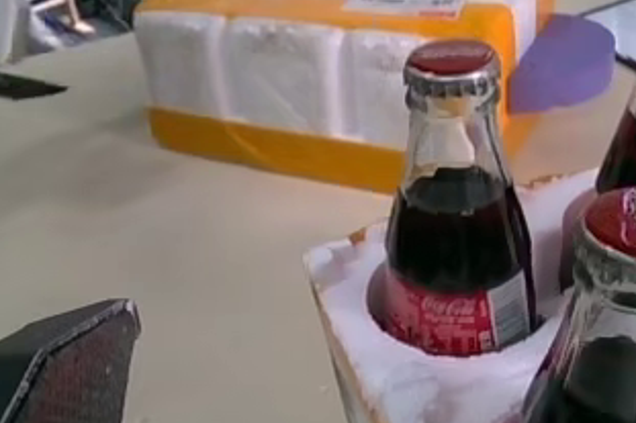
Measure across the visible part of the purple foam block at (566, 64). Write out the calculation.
Actual span ≈ 6.3 cm
Opposite edges: (520, 64), (614, 64)
Apparent span = 614 − 520 = 94 px
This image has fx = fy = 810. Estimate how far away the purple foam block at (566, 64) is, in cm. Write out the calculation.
Distance from the camera = focal length × actual span / apparent span = 810 × 6.3 / 94 = 54.3 cm
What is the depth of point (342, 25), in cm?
48.2
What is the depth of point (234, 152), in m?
0.557
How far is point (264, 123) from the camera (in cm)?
52.7
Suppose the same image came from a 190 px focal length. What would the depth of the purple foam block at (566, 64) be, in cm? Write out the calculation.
Distance from the camera = focal length × actual span / apparent span = 190 × 6.3 / 94 = 12.7 cm
